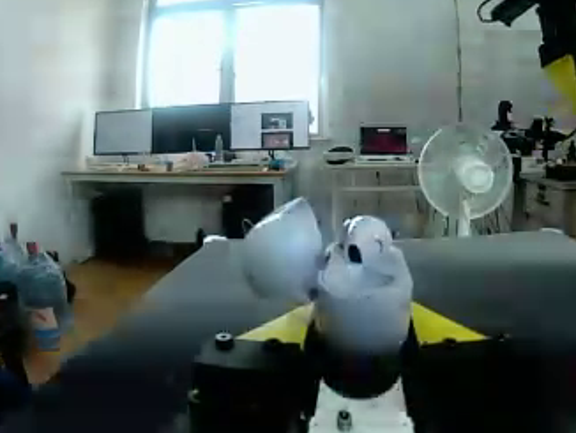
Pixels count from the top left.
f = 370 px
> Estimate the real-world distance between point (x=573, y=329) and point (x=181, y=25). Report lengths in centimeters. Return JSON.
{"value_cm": 334.3}
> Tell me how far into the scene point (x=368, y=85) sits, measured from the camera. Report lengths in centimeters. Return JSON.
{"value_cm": 262.0}
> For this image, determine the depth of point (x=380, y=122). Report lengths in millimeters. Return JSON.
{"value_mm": 2656}
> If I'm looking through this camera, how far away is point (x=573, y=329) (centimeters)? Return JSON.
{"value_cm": 28.1}
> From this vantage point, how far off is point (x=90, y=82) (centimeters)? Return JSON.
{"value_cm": 261.9}
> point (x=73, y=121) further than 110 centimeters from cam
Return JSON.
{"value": true}
